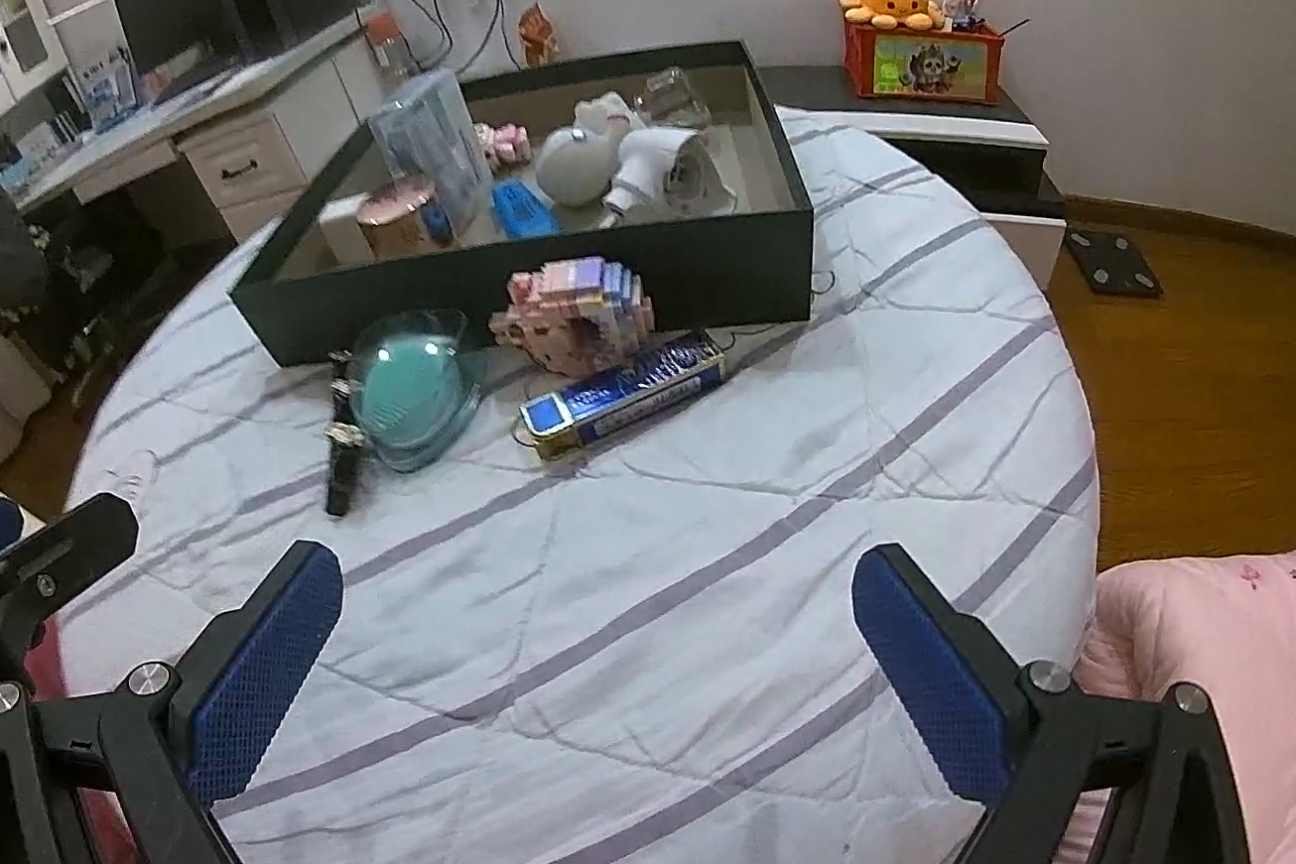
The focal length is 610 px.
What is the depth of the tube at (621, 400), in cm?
22.4
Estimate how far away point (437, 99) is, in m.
0.312
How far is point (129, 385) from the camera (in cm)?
32.7
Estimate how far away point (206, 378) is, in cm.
30.9
